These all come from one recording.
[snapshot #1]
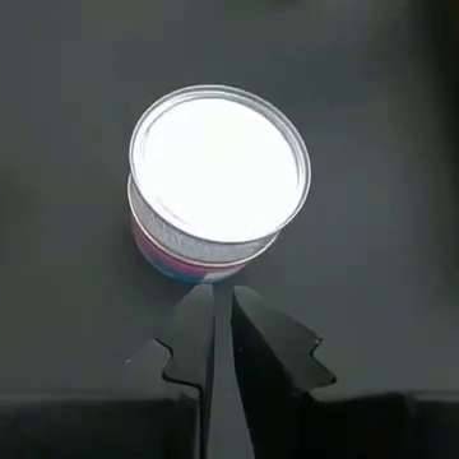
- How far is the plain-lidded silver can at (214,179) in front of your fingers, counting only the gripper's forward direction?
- About 3.5 in
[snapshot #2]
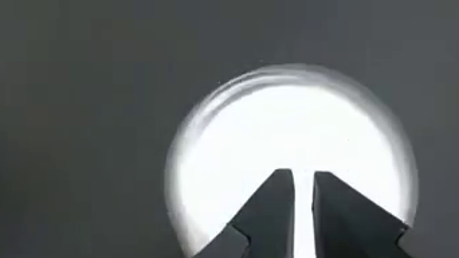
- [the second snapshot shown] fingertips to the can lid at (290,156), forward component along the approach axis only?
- About 1.8 in
